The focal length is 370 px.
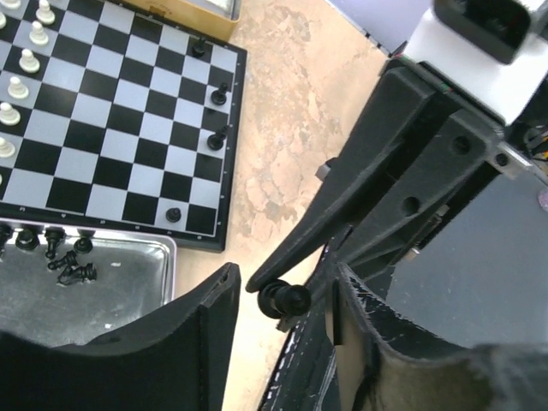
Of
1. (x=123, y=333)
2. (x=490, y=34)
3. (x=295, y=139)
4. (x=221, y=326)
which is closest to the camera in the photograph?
(x=123, y=333)

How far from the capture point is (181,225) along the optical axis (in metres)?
0.404

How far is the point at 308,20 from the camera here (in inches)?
23.84

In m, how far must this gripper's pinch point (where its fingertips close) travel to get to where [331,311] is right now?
0.025

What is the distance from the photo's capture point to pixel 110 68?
1.380ft

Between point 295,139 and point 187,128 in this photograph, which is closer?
point 187,128

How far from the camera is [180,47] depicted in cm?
46.7

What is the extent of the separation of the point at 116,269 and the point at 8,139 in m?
0.153

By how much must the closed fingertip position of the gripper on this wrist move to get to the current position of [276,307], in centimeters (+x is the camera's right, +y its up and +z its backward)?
(-0.4, -1.9, -1.6)

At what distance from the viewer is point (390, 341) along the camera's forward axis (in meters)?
0.074

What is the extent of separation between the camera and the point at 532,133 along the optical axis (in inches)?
7.80

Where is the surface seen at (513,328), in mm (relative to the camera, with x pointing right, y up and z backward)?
(415, -213, -597)

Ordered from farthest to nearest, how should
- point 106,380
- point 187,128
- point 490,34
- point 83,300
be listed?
point 187,128 → point 83,300 → point 490,34 → point 106,380

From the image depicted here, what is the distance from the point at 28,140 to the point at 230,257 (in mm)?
228

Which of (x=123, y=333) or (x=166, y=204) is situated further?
(x=166, y=204)

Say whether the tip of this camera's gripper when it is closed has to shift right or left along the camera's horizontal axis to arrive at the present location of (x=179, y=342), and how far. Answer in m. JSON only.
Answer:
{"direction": "left", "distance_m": 0.024}

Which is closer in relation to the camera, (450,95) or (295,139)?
(450,95)

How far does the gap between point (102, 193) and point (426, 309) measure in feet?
1.494

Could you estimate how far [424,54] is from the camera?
0.162 metres

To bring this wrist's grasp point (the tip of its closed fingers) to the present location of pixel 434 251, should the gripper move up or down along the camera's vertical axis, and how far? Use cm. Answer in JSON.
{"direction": "down", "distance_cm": 4.7}

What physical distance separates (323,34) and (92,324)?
21.02 inches

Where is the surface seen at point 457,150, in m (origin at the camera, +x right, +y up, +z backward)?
(0.076, 0.023, -0.146)

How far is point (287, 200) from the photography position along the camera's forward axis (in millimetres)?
489

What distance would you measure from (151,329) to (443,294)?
56.0 centimetres

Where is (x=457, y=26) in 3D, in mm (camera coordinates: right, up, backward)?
(76, 75, -146)

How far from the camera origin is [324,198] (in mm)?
170

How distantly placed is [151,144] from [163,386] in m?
0.382
